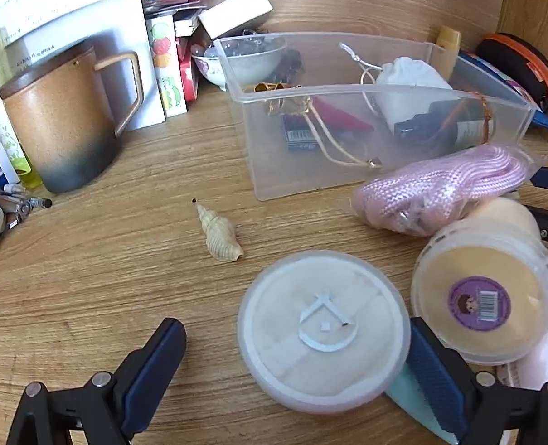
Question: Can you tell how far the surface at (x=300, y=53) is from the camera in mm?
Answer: ~246 mm.

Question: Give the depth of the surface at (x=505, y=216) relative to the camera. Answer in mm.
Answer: ~97 mm.

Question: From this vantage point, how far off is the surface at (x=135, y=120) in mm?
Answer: ~248 mm.

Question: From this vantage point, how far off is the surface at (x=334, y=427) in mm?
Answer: ~90 mm.

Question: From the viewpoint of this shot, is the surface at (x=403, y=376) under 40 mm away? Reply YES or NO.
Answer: NO.

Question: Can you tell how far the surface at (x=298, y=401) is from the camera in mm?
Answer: ~76 mm.

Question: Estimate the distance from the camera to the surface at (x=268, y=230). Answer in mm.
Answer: ~161 mm.

